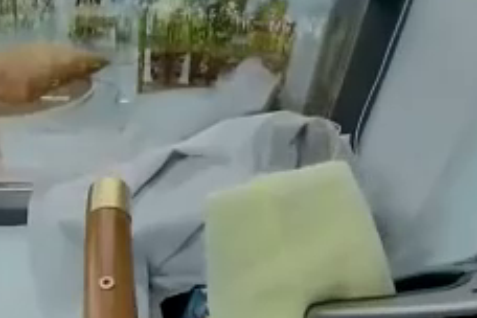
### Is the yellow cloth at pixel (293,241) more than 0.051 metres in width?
yes

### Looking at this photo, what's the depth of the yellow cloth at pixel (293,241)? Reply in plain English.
The camera sees the yellow cloth at pixel (293,241) at a depth of 157 millimetres.

